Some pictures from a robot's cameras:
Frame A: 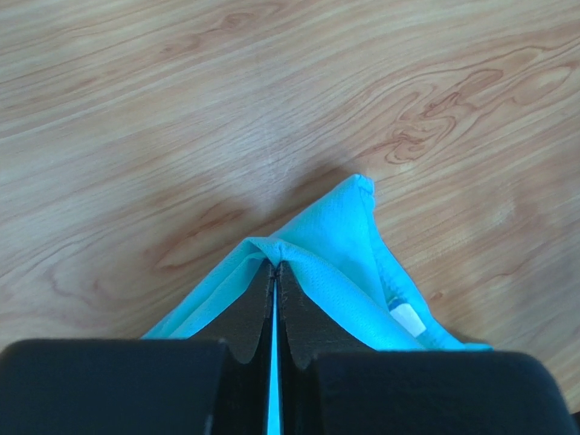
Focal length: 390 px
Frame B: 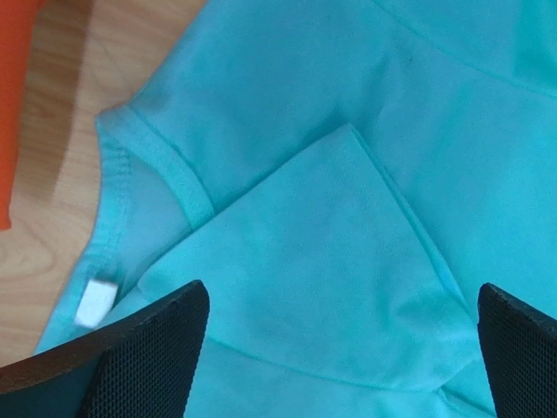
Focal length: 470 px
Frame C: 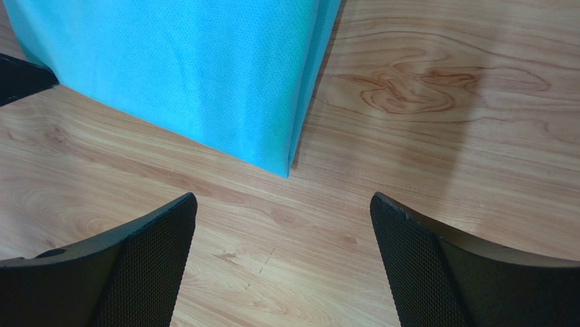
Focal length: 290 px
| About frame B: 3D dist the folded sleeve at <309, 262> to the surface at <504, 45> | 16 cm |
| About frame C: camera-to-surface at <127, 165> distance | 25 cm |
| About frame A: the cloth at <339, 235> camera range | 18 cm |
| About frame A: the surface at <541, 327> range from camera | 29 cm |
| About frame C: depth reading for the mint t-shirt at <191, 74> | 18 cm |
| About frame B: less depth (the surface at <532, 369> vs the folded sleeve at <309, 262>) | The surface at <532, 369> |
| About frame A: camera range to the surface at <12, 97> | 14 cm |
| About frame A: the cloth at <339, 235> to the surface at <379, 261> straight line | 4 cm |
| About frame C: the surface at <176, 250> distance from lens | 12 cm |
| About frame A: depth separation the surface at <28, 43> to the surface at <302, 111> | 4 cm |
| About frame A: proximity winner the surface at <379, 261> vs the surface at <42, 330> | The surface at <42, 330> |
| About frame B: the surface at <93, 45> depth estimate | 23 cm |
